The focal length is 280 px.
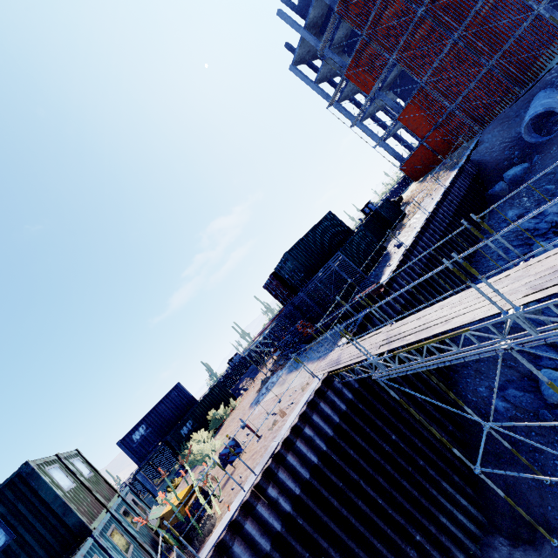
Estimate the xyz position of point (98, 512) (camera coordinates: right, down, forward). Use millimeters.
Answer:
(-5636, 7301, 8734)

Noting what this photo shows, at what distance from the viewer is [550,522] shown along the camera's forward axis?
342 inches

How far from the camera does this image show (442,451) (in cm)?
1058

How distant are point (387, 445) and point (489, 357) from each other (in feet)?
20.2

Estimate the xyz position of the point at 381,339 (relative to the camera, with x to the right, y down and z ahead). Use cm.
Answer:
(312, 184, 849)

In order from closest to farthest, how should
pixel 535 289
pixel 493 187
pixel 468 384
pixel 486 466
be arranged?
pixel 535 289 < pixel 486 466 < pixel 468 384 < pixel 493 187

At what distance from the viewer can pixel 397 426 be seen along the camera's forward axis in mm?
10453

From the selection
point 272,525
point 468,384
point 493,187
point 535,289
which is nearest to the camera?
point 535,289

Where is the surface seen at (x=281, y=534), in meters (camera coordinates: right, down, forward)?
(0.06, 7.19, 7.87)

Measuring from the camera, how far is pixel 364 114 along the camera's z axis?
3575 centimetres

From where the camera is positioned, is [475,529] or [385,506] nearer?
[385,506]

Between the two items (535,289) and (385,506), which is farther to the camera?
(385,506)

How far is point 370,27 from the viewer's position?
93.2 ft

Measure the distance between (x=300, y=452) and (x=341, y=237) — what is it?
1549 centimetres

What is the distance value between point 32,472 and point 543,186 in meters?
27.3

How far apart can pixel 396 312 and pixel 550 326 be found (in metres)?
8.60

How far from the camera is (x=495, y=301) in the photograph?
536 centimetres

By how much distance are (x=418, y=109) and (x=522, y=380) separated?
98.0ft

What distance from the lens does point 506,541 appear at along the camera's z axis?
9281mm

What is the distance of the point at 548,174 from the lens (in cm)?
1731

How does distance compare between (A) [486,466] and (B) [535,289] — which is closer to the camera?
(B) [535,289]

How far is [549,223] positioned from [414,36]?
23.4 m

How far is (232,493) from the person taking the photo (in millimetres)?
9156
